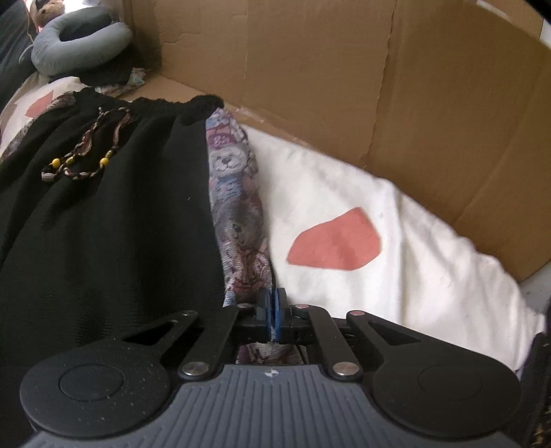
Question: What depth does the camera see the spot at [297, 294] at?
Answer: Roughly 16.6 cm.

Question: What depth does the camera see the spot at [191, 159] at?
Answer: Roughly 21.5 cm.

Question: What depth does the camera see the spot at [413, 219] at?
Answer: Roughly 20.0 cm.

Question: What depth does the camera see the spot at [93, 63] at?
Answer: Roughly 32.8 cm.

